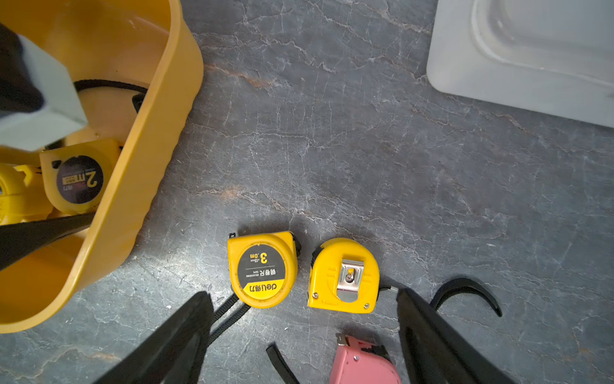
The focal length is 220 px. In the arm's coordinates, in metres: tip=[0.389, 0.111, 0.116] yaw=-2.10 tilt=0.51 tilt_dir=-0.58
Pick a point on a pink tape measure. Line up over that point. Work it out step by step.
Pink tape measure: at (362, 362)
Spot straight below the gripper: (300, 251)
Offset right in the image ≈ 0.054 m
Offset up in the image ≈ -0.084 m
Image right, in the arm's axes = (cos(yaw), sin(yaw)) = (cos(-2.10), sin(-2.10)) = (-0.505, -0.863)
Image up, in the arm's axes = (-sin(yaw), cos(yaw)) = (0.863, -0.505)
Move = offset right · image right + offset up · image up = 0.054 · (-0.505, -0.863) + (-0.084) · (0.863, -0.505) = (-0.100, -0.004) m
Target = tip + move = (0.389, 0.111) + (-0.100, -0.004) = (0.289, 0.107) m
Length of the move = √((-0.100)² + (-0.004)²) = 0.100 m
Lined up before the move (within 0.02 m)? 0.100 ≥ 0.02, so no
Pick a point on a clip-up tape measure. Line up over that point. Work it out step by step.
Clip-up tape measure: at (343, 275)
Spot straight below the gripper: (300, 251)
Offset right in the image ≈ 0.036 m
Offset up in the image ≈ -0.014 m
Image right, in the arm's axes = (cos(yaw), sin(yaw)) = (cos(-2.10), sin(-2.10)) = (-0.505, -0.863)
Image up, in the arm's axes = (-sin(yaw), cos(yaw)) = (0.863, -0.505)
Move = offset right · image right + offset up · image up = 0.036 · (-0.505, -0.863) + (-0.014) · (0.863, -0.505) = (-0.030, -0.024) m
Target = tip + move = (0.389, 0.111) + (-0.030, -0.024) = (0.359, 0.087) m
Length of the move = √((-0.030)² + (-0.024)²) = 0.038 m
Lined up before the move (within 0.02 m)? 0.038 ≥ 0.02, so no
